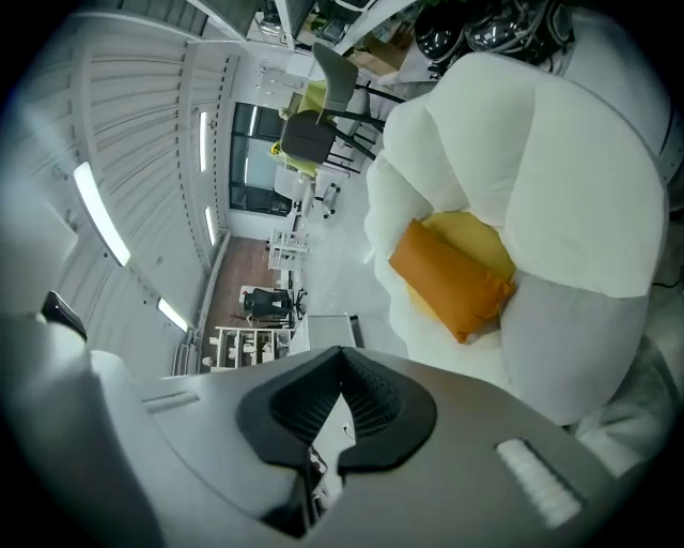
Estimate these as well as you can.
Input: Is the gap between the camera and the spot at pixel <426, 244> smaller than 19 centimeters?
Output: nope
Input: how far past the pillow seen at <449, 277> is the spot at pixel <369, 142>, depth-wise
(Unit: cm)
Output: 102 centimeters more distance.
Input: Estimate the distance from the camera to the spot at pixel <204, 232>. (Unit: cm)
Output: About 354 centimeters from the camera.
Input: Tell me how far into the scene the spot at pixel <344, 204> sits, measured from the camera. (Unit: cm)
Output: 183 centimeters, roughly.
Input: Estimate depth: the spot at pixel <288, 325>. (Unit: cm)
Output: The spot at pixel <288, 325> sits about 418 centimeters away.
